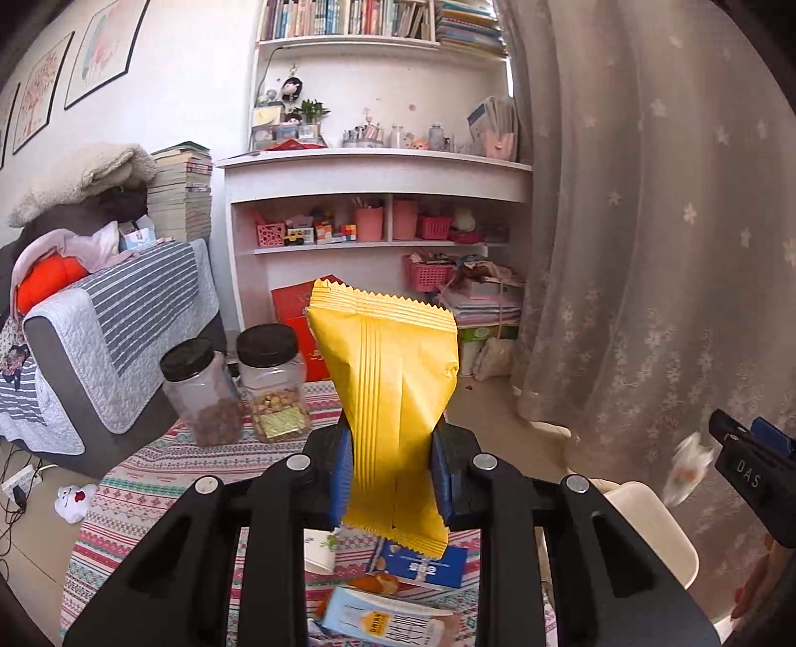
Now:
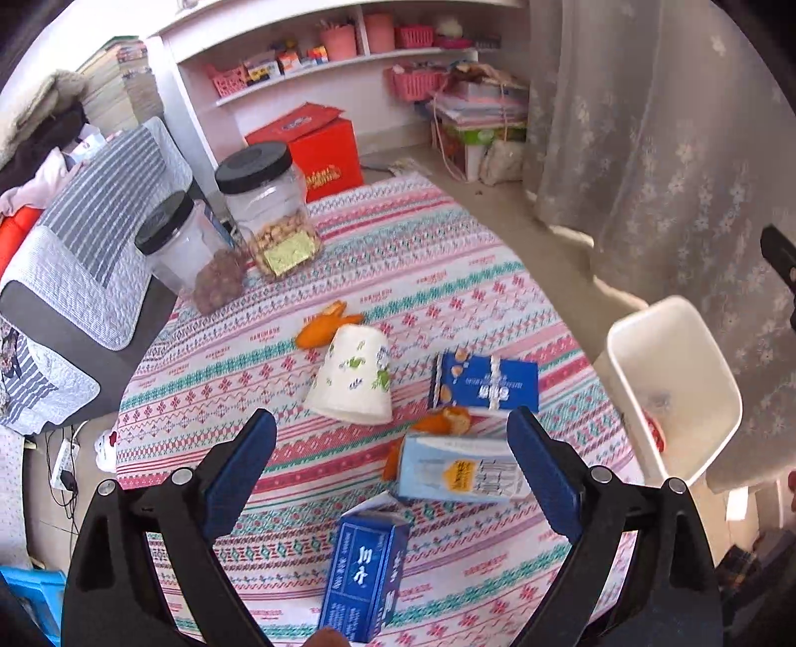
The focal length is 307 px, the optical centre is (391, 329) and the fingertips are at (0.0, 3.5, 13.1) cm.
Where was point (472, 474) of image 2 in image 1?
[386, 623]
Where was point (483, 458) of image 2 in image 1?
[398, 613]
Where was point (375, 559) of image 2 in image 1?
out of view
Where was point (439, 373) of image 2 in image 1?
[380, 547]
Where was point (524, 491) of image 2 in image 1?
[432, 643]
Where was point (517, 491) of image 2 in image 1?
[425, 643]
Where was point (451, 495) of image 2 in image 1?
[368, 637]
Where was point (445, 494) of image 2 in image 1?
[363, 634]
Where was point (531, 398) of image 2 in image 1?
[455, 577]
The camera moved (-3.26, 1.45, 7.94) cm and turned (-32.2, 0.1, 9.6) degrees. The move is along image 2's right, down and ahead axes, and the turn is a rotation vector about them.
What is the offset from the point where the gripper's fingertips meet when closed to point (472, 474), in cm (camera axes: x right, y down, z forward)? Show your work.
In image 1: (386, 623)
Lens distortion: too large to triangulate
Estimated depth ≈ 21.1 cm
Right of the camera ≈ 6.2 cm
Down from the camera ≈ 11.1 cm
From the fingertips = (right, down, depth) - fingertips = (6.2, 11.1, 21.1) - (0.0, 3.5, 13.1) = (6.2, 7.6, 8.0) cm
Is that point where the fingertips would close? no
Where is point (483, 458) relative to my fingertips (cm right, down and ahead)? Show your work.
In image 1: (398, 613)
Lens distortion: too large to triangulate
Estimated depth ≈ 21.0 cm
Right of the camera ≈ 6.9 cm
Down from the camera ≈ 9.8 cm
From the fingertips = (right, down, depth) - fingertips = (6.9, 9.8, 21.0) - (0.0, 3.5, 13.1) = (6.9, 6.3, 7.9) cm
Is that point where the fingertips would close? no
